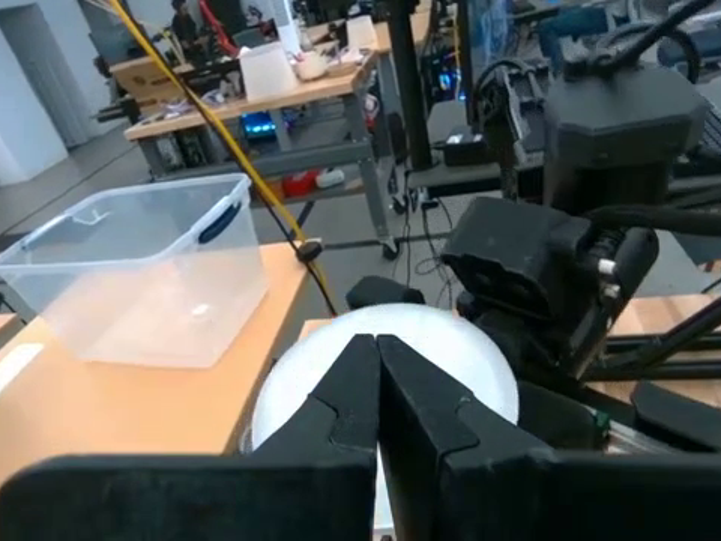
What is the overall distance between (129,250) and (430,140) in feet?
2.584

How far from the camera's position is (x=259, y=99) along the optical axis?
242.7cm

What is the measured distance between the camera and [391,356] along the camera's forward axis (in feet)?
0.302

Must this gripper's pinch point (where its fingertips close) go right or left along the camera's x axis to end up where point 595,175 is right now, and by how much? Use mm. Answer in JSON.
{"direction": "right", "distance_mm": 110}

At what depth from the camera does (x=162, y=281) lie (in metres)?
0.806

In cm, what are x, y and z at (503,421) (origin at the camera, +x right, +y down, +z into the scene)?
(1.9, 2.0, 6.7)

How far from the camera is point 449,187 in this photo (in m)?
1.180

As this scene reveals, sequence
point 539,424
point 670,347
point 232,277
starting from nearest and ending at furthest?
point 539,424
point 670,347
point 232,277

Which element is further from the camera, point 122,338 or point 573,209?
point 122,338

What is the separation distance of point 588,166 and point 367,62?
8.360ft

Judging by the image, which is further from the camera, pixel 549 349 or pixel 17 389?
pixel 17 389

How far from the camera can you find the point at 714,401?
66.5 cm

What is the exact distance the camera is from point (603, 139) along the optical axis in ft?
0.758

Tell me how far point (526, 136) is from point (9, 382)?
3.783 feet

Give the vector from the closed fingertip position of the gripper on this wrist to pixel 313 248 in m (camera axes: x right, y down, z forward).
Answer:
(-0.122, -0.073, 1.078)

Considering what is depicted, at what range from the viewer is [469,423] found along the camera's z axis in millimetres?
67

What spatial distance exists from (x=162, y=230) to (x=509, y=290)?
3.377ft

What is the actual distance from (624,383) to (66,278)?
3.043 ft

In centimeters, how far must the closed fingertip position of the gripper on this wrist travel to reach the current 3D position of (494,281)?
14.4

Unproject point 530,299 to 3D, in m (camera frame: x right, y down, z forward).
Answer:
(0.077, 0.013, 0.224)

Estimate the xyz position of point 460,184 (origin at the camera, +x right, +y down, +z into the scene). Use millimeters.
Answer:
(233, -203, 1162)

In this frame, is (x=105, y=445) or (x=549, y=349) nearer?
(x=549, y=349)

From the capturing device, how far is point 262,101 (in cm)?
238.4

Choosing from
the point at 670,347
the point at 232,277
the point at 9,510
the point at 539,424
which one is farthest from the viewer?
the point at 232,277

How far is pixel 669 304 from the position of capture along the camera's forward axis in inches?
32.27

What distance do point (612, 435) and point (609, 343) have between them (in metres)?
0.594

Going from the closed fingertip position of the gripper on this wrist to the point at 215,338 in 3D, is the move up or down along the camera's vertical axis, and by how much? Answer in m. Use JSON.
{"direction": "down", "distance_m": 0.112}
